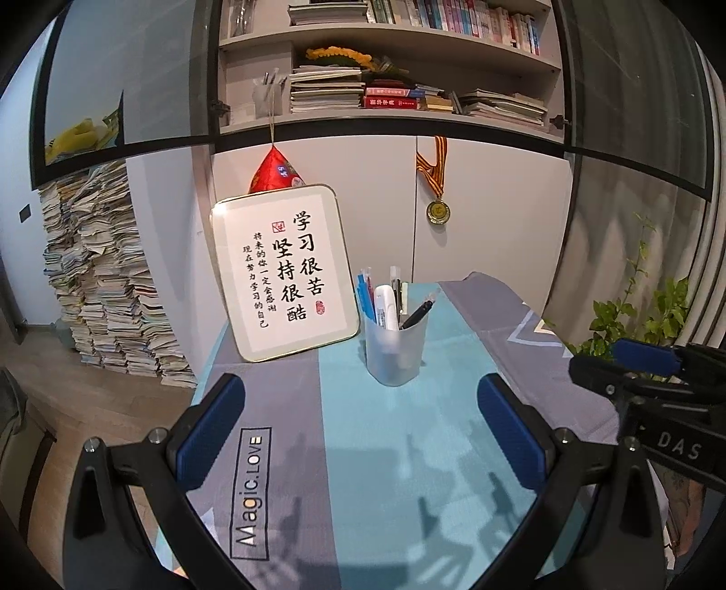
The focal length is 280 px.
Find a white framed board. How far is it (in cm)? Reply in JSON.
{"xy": [278, 242], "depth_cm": 38.4}
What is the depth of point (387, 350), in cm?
31.9
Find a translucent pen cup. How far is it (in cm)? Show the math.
Pixel: (394, 353)
Edges: (365, 351), (422, 350)
Span in the image = sqrt((422 - 365)^2 + (351 - 350)^2) = 57 px
Physical span: about 7.1 cm
Depth = focal length * physical span / span in the image = 280 * 7.1 / 57 = 34.9 cm
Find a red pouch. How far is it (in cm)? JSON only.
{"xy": [276, 173], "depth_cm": 53.9}
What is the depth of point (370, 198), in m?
0.669
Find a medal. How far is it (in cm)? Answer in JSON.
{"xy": [437, 212], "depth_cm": 68.3}
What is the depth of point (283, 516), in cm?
19.6
